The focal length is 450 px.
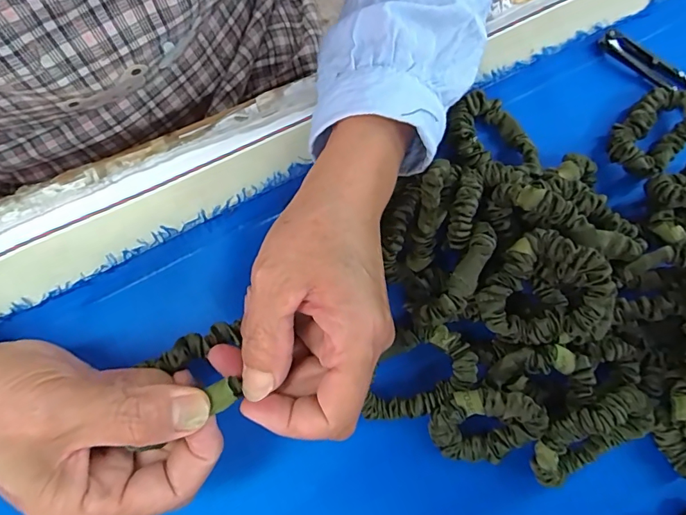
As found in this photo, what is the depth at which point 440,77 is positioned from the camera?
0.847 ft

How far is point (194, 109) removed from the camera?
0.372 metres

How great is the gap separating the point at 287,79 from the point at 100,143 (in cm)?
15.6

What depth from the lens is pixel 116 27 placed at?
232mm

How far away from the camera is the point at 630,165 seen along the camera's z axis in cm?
29.5

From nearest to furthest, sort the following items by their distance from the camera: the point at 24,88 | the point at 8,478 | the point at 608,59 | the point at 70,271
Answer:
the point at 8,478 → the point at 24,88 → the point at 70,271 → the point at 608,59

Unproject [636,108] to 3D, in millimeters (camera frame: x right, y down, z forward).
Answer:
(198, -100, 306)

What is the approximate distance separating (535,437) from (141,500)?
0.205 meters

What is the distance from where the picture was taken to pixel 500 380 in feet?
0.877

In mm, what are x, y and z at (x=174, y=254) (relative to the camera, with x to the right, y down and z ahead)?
(-107, -2, 288)

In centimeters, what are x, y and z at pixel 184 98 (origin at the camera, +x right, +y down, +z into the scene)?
(-12.6, -12.6, 36.0)

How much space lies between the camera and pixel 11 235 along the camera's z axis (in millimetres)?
277

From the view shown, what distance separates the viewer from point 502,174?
27.4cm

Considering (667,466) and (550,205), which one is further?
(667,466)

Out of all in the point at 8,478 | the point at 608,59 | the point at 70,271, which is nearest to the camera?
the point at 8,478

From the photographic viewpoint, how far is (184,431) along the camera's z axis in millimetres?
198

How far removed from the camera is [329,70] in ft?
0.907

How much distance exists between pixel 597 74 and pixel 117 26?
31.6 cm

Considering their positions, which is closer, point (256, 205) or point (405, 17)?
point (405, 17)

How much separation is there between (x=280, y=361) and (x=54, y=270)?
0.548 ft

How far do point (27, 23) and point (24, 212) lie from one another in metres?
0.125

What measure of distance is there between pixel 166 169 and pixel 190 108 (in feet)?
0.331

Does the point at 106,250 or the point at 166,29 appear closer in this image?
the point at 166,29
